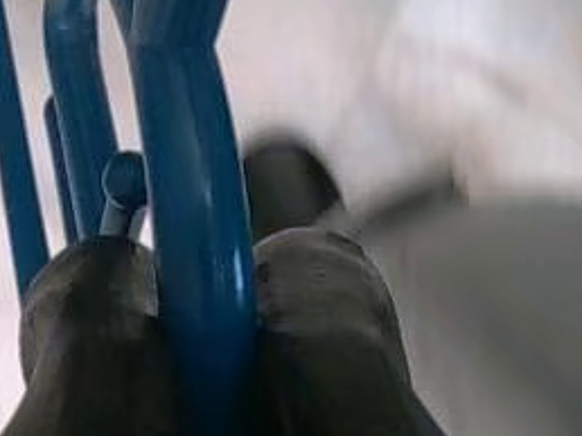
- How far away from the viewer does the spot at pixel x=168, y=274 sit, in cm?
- The camera is 7.6 centimetres from the spot at pixel x=168, y=274.
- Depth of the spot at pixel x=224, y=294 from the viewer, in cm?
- Approximately 7.5 centimetres.
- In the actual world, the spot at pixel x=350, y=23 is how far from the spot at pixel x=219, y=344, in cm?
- It comes to 52.4 centimetres.
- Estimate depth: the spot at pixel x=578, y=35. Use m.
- 0.596 metres.
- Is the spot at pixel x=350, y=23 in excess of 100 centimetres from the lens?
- No
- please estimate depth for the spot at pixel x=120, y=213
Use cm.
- That's 11.1 centimetres.
